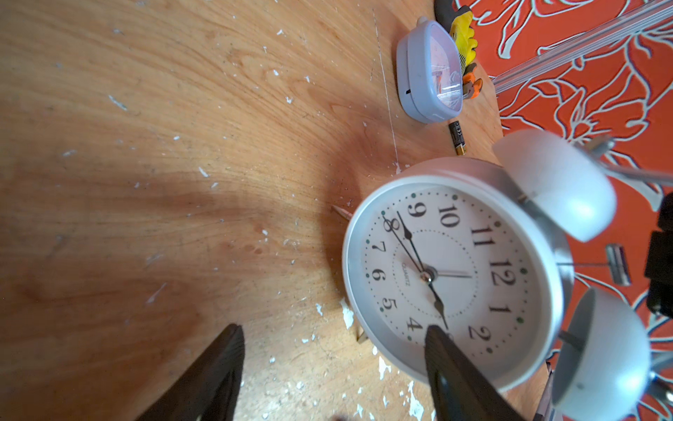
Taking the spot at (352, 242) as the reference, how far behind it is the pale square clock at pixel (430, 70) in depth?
By about 4.0 inches.
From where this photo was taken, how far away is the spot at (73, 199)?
3.3 inches from the camera.
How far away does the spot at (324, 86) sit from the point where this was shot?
Around 7.3 inches.
